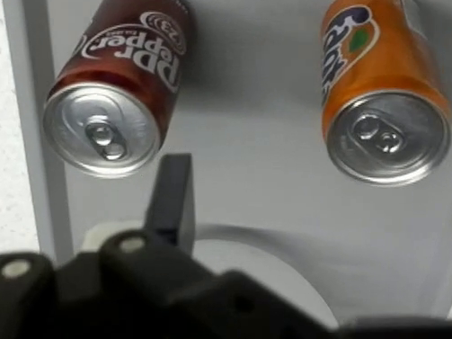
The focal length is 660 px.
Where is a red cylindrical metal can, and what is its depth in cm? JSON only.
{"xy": [110, 102], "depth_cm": 28.3}
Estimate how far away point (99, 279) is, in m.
0.114
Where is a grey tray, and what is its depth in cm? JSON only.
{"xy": [378, 243], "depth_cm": 46.8}
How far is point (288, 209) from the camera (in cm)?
45.9
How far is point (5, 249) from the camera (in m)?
0.517
